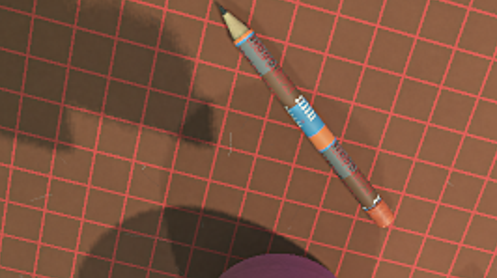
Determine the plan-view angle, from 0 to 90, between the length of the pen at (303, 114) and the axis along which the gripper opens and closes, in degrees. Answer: 55
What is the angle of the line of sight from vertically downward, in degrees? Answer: 18
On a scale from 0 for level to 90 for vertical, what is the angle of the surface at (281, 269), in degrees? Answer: 78
